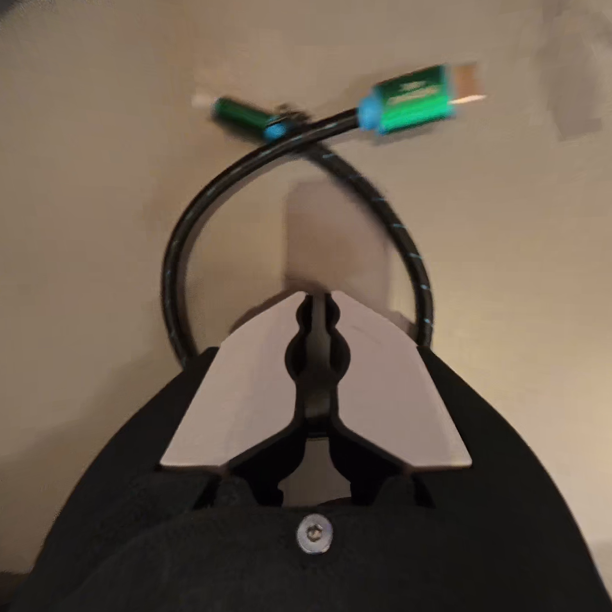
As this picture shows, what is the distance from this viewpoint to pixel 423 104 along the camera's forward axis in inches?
4.63

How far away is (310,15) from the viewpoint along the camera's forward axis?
0.474 feet

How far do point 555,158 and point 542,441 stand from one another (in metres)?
0.117

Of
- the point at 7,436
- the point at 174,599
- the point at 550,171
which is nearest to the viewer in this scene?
the point at 174,599

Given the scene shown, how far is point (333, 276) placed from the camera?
14.6 centimetres

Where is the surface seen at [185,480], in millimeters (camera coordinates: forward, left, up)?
(61, 23, -34)

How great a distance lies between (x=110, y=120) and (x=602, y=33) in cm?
21.8

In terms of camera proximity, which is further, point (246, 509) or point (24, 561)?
point (24, 561)

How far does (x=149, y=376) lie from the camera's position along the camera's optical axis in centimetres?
16.8

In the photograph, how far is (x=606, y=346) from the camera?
0.121m

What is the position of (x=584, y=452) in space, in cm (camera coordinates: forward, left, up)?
(12.4, -11.7, -6.2)

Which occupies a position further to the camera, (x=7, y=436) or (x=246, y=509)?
(x=7, y=436)

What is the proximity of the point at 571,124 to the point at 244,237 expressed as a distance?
0.144 meters

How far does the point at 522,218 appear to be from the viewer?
12.7 centimetres

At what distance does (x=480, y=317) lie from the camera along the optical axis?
13.2 cm

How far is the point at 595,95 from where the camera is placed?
0.393 feet

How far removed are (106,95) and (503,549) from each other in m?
0.229

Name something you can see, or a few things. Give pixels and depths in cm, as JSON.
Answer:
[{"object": "bench", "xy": [555, 306], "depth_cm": 12.5}]
